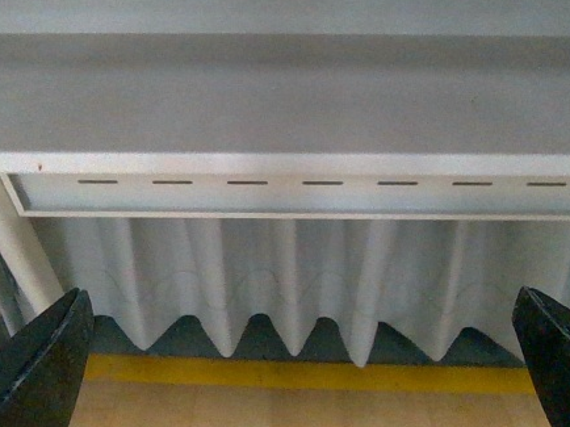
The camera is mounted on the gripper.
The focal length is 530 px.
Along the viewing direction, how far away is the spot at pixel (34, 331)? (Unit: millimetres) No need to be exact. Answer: Looks like 83 mm.
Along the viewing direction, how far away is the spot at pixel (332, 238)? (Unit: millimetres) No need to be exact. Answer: Looks like 779 mm.
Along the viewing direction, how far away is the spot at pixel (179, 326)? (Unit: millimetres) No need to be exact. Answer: Looks like 852 mm.
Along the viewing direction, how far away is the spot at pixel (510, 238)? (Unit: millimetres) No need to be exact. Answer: Looks like 813 mm.
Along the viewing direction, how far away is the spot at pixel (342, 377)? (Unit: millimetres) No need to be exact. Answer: Looks like 834 mm.
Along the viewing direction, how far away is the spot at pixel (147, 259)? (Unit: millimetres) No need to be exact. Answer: Looks like 761 mm.
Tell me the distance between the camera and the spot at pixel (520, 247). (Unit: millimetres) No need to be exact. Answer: Looks like 798 mm.
